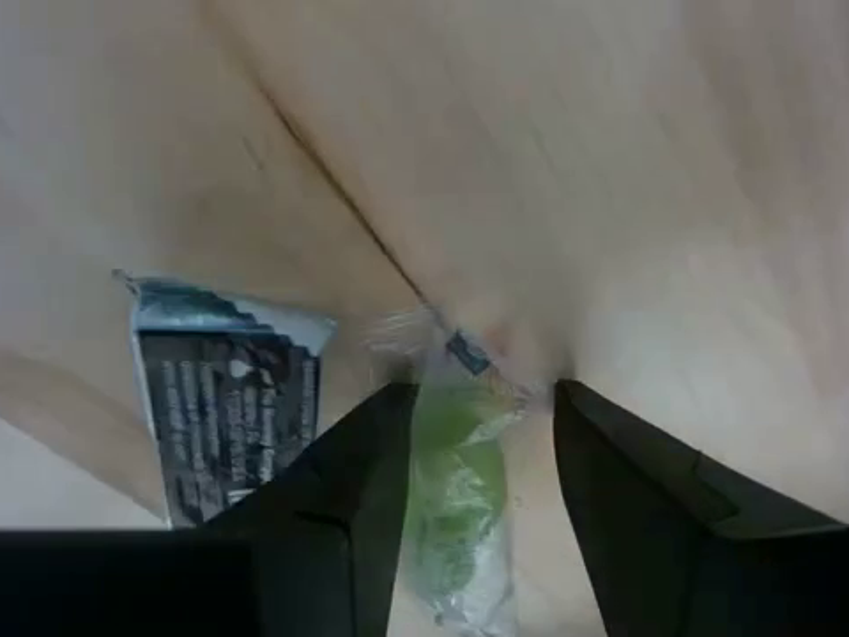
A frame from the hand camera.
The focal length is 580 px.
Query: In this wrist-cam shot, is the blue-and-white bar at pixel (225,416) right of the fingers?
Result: No.
